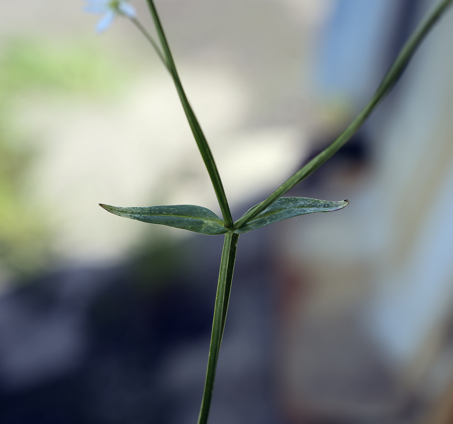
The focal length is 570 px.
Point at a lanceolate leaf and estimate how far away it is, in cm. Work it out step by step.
Location: (174, 217)
Edges: (99, 205), (222, 223)
Size in pixels = √((222 - 99)² + (223 - 205)²) = 124 px
Physical size ≈ 2.1 cm
Distance = focal length · physical size / size in pixels = 570 · 2.1 / 124 = 9.7 cm
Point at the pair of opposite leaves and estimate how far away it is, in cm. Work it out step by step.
Location: (215, 222)
Edges: (101, 206), (347, 204)
Size in pixels = √((347 - 101)² + (206 - 204)²) = 246 px
Physical size ≈ 4.2 cm
Distance = focal length · physical size / size in pixels = 570 · 4.2 / 246 = 9.7 cm
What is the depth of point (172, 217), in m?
0.097
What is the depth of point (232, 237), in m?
0.091
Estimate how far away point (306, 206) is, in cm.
9.6
